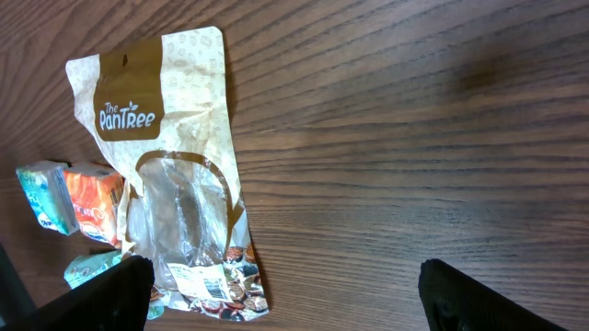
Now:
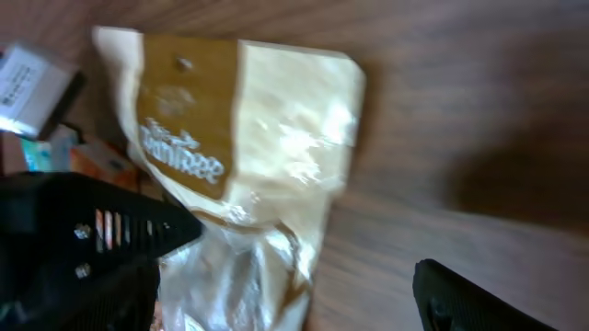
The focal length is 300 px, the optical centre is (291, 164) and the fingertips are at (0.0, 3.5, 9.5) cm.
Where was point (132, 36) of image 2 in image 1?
[91, 58]
